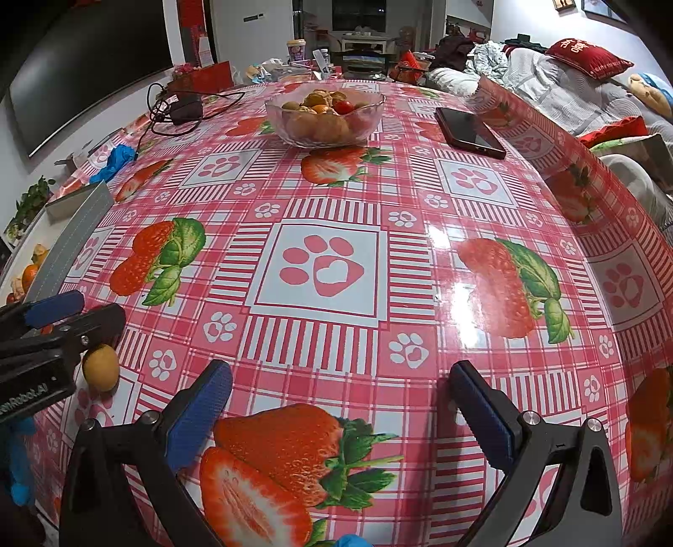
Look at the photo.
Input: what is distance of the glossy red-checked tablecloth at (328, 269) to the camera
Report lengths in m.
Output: 0.146 m
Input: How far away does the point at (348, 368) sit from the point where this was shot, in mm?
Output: 114 mm
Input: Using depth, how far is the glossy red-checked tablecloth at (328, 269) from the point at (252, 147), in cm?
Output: 19.7 cm
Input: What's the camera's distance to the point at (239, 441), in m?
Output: 0.093 m
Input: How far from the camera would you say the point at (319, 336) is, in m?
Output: 0.123 m
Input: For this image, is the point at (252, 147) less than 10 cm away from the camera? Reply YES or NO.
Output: NO
